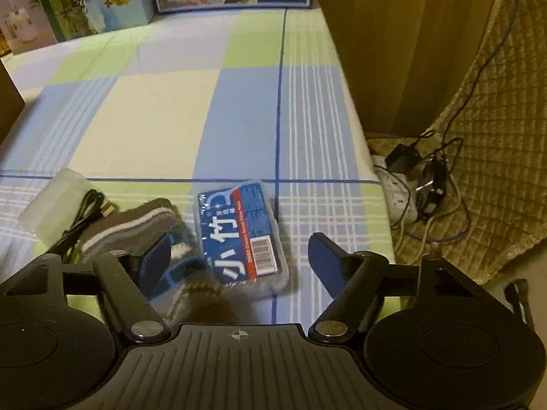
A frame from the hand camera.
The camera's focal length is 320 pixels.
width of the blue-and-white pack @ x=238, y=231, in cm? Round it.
~5cm
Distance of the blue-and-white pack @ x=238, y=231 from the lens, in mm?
~215mm
